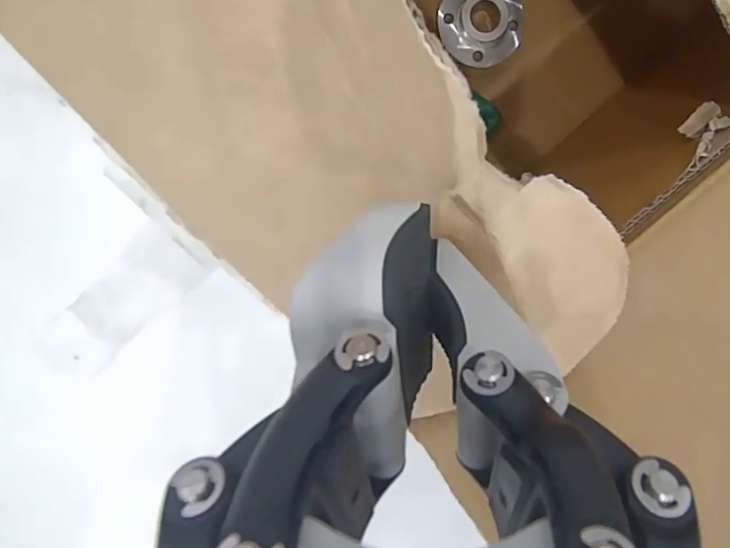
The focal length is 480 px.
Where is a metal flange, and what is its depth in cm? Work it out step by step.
Position in the image: (481, 18)
Endpoints: (436, 21), (523, 21)
Size in the image = 523 - 436 = 87 px
Physical size ≈ 5.7 cm
Distance from the camera = focal length × physical size / size in the image = 480 × 5.7 / 87 = 31.4 cm
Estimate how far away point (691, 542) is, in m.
0.067
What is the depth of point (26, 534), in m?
0.353
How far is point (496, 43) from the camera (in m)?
0.303
